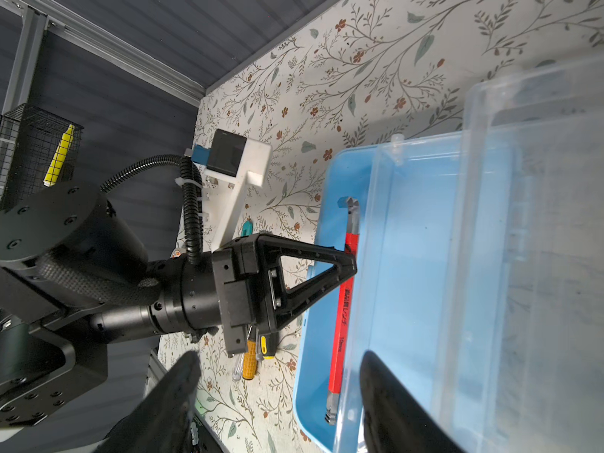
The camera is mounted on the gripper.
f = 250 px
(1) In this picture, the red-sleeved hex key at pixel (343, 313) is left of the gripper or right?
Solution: That's right.
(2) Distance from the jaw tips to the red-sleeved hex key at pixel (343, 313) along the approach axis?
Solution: Still 3.9 inches.
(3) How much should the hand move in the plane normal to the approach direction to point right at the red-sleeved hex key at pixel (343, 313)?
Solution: Move 2.2 inches right and 3.0 inches down.
